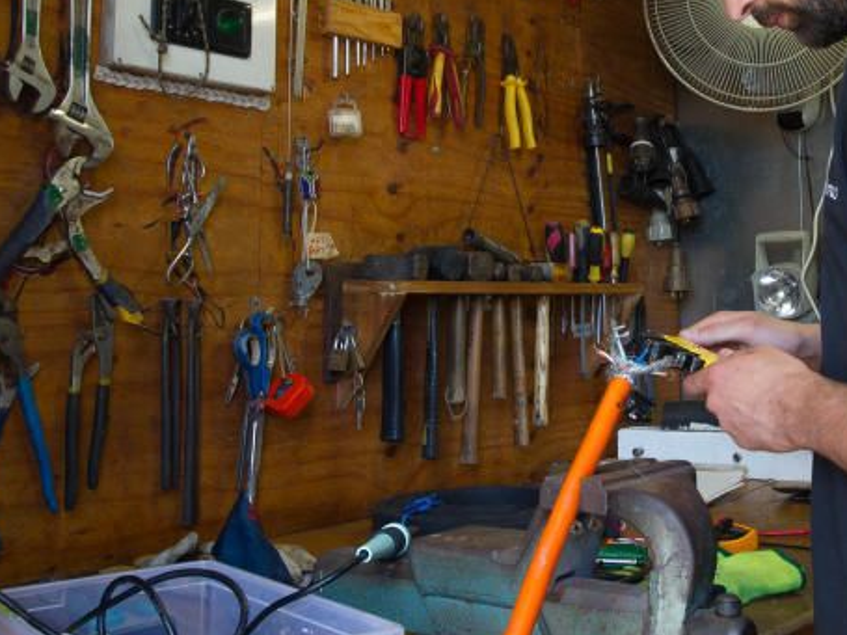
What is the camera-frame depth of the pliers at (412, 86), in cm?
233.8
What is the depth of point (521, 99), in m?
2.602
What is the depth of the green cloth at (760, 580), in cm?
151.8
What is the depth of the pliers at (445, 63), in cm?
243.0
